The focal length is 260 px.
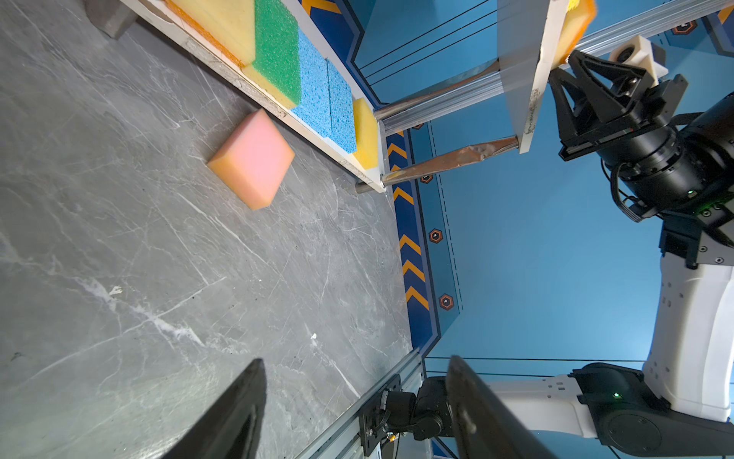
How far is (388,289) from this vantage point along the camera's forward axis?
67.5cm

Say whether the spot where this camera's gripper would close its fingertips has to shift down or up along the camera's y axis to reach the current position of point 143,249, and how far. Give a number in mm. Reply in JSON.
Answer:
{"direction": "up", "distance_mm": 32}

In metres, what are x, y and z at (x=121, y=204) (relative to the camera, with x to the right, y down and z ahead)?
(-0.189, -0.015, 0.206)

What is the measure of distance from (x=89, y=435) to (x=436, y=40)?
85.5 centimetres

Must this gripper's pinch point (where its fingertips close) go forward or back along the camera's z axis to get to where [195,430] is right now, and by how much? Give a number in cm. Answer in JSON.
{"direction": "back", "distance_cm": 3.1}

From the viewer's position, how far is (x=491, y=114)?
32.50 inches

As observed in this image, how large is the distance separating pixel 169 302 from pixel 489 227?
0.793 meters

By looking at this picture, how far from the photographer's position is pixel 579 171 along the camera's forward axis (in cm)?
69.5

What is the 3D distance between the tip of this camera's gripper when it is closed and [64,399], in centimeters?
20.4

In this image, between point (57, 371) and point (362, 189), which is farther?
point (362, 189)

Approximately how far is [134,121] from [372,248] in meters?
0.490

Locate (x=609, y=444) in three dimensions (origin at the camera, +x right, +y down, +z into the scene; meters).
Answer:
(0.326, 0.265, 0.332)

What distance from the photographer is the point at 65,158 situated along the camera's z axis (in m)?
0.182

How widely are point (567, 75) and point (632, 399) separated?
392mm

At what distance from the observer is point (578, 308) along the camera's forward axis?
2.153 ft

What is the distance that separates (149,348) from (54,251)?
0.299ft

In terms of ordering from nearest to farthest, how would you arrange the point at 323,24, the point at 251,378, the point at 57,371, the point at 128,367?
the point at 251,378 → the point at 57,371 → the point at 128,367 → the point at 323,24

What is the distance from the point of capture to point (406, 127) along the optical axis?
0.939 m

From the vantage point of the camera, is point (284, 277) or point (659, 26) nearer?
point (284, 277)

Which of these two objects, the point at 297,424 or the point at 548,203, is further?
the point at 548,203

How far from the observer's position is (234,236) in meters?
0.294

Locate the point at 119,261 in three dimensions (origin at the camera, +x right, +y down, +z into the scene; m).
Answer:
(-0.184, 0.027, 0.199)

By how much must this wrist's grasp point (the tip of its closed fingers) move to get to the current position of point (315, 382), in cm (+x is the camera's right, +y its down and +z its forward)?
(-5.9, 16.0, 27.6)

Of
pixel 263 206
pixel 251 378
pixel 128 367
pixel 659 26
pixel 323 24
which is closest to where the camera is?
pixel 251 378

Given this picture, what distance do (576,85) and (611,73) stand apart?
0.097 feet

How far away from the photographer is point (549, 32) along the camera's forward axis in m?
0.238

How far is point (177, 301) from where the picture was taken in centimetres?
23.0
